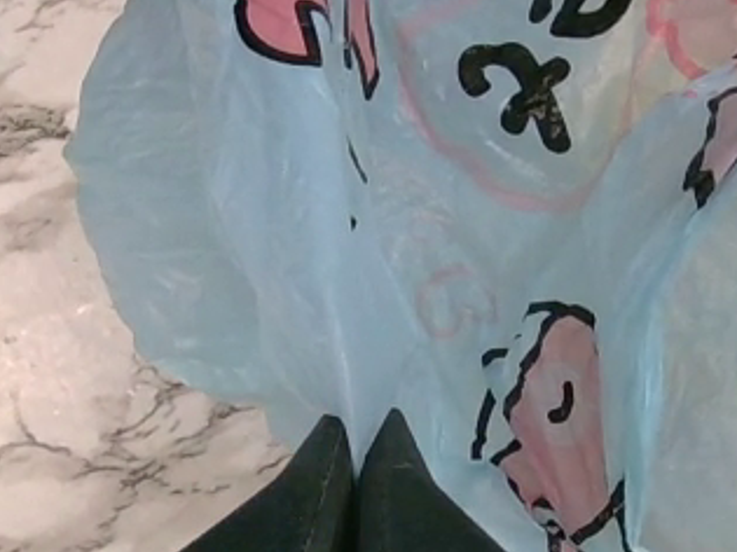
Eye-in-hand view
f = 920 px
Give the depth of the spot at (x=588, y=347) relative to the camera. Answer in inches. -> ~10.8 inches
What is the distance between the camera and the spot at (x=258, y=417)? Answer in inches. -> ~11.8 inches
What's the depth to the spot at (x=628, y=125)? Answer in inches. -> ~11.5 inches
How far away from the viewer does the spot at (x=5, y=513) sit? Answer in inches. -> ~11.5 inches
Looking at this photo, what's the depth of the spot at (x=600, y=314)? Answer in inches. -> ~10.9 inches
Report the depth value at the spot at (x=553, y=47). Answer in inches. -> ~11.4 inches
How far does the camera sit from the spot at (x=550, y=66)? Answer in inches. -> ~11.4 inches
